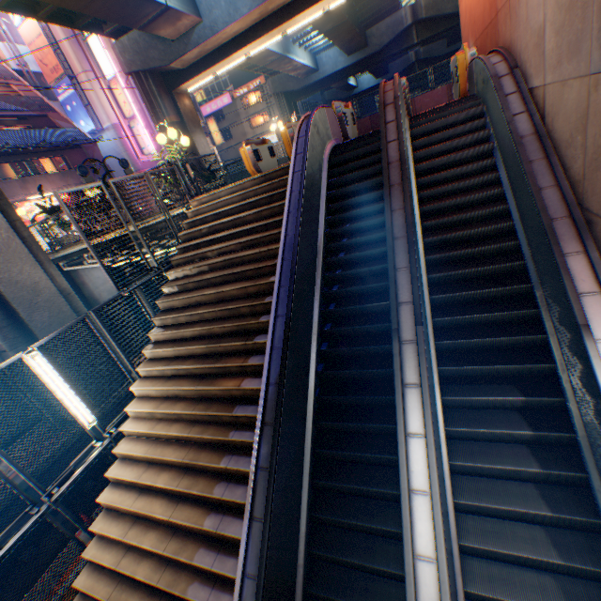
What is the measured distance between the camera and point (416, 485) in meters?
3.24

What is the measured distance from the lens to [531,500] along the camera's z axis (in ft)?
11.7

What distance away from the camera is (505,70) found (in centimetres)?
541

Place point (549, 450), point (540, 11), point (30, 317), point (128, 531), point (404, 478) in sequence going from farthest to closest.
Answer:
1. point (30, 317)
2. point (128, 531)
3. point (540, 11)
4. point (549, 450)
5. point (404, 478)

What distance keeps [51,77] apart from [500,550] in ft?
140

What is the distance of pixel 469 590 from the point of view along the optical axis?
3432 mm

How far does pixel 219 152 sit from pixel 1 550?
2304 inches

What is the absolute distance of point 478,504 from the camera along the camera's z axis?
370 centimetres

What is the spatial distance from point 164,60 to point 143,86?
267 cm

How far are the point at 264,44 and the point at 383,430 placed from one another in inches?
815

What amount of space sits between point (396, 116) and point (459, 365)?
4.69 m

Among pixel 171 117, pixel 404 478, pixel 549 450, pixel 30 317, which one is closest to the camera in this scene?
pixel 404 478

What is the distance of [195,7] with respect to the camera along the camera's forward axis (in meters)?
15.0

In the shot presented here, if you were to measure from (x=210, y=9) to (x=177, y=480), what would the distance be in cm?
2019

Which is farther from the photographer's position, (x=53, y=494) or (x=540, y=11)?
(x=53, y=494)

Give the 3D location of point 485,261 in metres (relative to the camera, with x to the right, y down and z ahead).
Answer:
(3.11, -0.65, 5.05)

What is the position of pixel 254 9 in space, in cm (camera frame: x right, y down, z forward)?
(-218, -1390, 1437)

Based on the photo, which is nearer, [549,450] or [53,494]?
[549,450]

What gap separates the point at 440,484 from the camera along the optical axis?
3.34 m

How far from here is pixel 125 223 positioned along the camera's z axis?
24.6 feet

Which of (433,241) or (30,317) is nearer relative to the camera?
(433,241)

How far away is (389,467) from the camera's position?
14.6ft

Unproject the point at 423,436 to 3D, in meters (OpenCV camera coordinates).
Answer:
(1.39, 1.54, 3.41)
